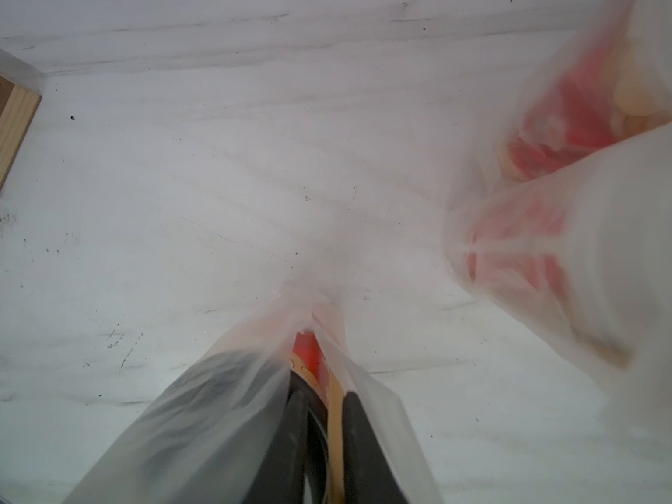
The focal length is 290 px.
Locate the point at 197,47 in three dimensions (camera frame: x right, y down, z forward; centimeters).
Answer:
(-14.5, -20.0, 29.6)

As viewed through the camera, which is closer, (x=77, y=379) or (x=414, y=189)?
(x=414, y=189)

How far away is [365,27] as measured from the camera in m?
0.287

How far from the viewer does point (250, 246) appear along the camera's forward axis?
0.294m

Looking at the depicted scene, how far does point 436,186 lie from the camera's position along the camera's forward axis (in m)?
0.283

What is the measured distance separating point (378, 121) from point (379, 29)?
85 mm

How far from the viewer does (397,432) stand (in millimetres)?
281

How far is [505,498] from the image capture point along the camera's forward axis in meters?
0.281

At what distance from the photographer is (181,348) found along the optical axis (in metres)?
0.299

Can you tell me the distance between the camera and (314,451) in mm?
87

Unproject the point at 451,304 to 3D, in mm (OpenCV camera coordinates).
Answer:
(107, 46, 282)

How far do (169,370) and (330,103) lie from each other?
30.3 cm

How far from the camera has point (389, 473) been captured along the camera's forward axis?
6.5cm

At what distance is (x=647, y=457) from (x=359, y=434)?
0.351 m

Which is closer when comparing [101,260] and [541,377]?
[541,377]

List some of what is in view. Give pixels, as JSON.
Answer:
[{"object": "thin plastic bag", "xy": [193, 425]}]

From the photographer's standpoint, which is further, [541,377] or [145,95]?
[145,95]

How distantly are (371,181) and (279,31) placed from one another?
17.2cm
